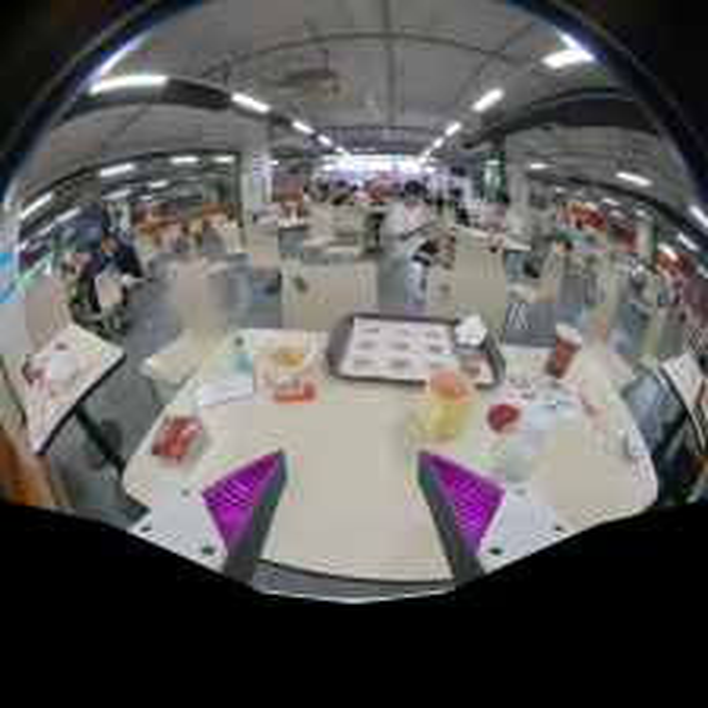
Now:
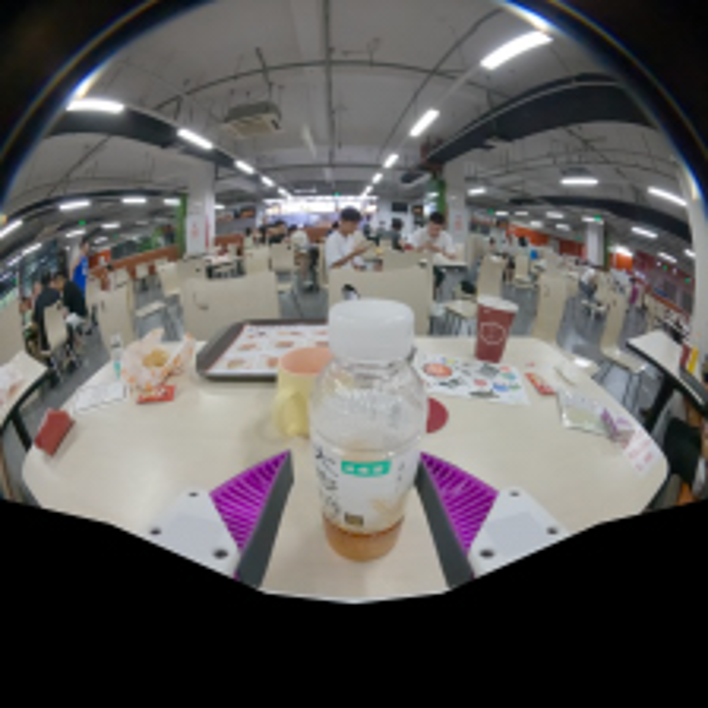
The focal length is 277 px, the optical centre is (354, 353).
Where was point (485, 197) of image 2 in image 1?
[544, 172]
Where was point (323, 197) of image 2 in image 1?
[382, 156]
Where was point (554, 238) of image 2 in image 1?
[608, 222]
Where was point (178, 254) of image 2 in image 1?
[235, 210]
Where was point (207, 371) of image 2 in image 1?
[339, 370]
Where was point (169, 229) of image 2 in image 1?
[221, 184]
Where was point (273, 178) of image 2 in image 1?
[330, 137]
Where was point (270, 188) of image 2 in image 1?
[327, 146]
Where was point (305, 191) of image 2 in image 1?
[363, 150]
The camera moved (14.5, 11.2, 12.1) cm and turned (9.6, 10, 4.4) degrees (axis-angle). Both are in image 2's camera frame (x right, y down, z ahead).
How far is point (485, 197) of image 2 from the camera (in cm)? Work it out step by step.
In image 1: (544, 172)
Lens distortion: too large to triangulate
Estimated depth: about 608.9 cm
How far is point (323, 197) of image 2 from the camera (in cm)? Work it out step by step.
In image 1: (382, 156)
Lens distortion: too large to triangulate
Estimated depth: about 718.1 cm
